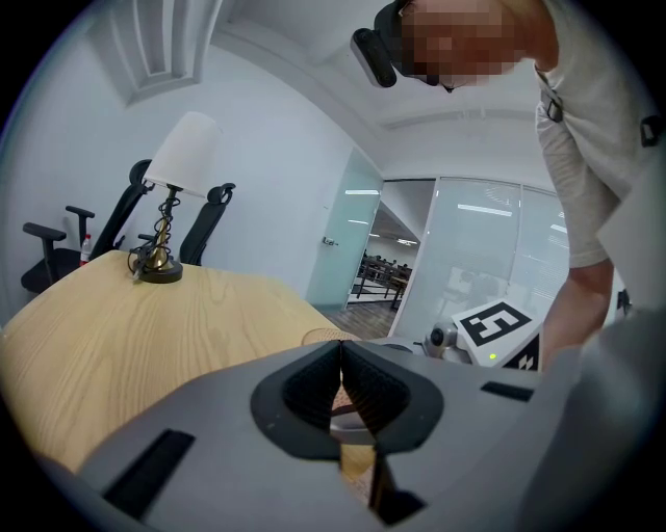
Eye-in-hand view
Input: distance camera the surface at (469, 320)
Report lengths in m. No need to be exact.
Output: 0.12 m
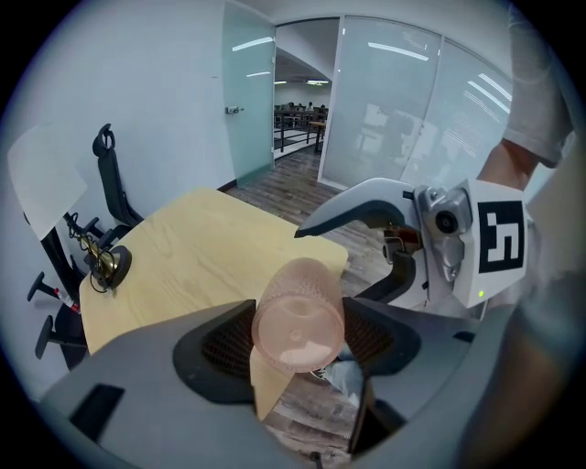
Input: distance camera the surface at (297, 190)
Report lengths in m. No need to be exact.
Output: 1.92 m
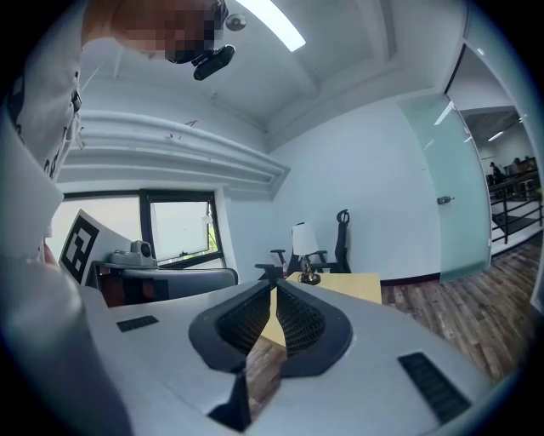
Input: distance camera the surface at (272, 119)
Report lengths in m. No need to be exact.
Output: 2.29 m
